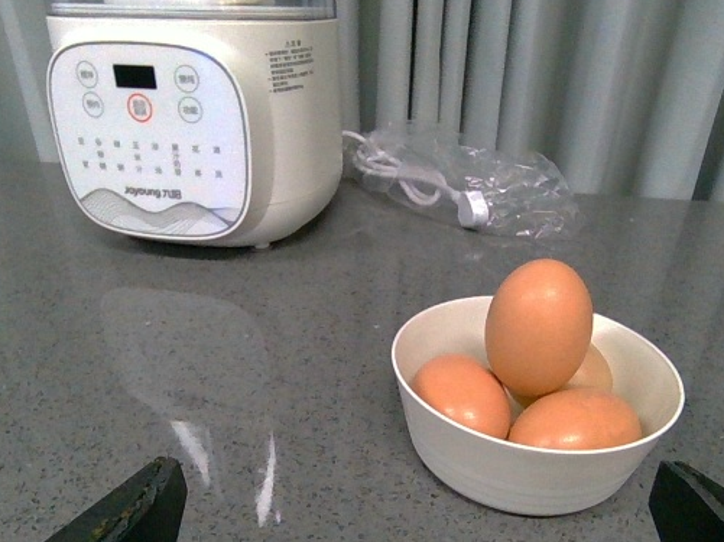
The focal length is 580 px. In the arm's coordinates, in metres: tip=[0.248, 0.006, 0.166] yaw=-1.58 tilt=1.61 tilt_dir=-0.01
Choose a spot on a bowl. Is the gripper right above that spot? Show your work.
Bowl: pixel (506, 476)
Where the gripper would land: below the picture
Error right in the picture ≈ 0.044 m
Error up in the picture ≈ 0.087 m
Picture right, in the arm's axes = (cos(yaw), sin(yaw)) = (cos(-1.58), sin(-1.58)) = (-0.009, -1.000)
Picture up, in the arm's axes = (-sin(yaw), cos(yaw)) = (1.000, -0.009)
Move = error right × picture right + error up × picture up = 0.044 × (-0.009, -1.000) + 0.087 × (1.000, -0.009) = (0.087, -0.045) m
New position = tip + move = (0.248, 0.006) + (0.087, -0.045) = (0.335, -0.039) m
Distance to move = √(0.087² + (-0.045)²) = 0.098 m
Lined up (within 0.02 m)? 0.098 ≥ 0.02, so no
